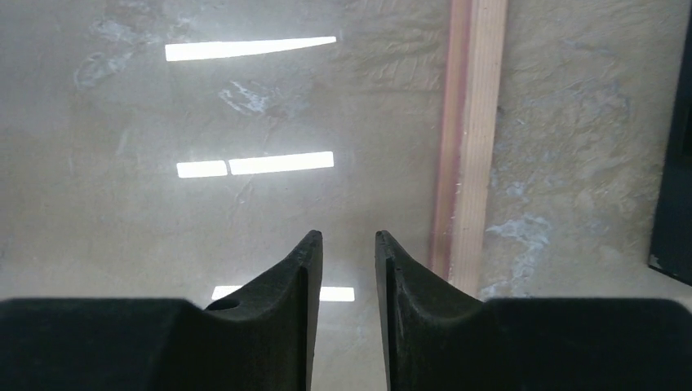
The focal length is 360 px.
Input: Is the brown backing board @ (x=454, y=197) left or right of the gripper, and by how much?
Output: About 0.054 meters to the right.
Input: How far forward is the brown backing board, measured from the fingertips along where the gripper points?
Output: Something like 0.034 meters.
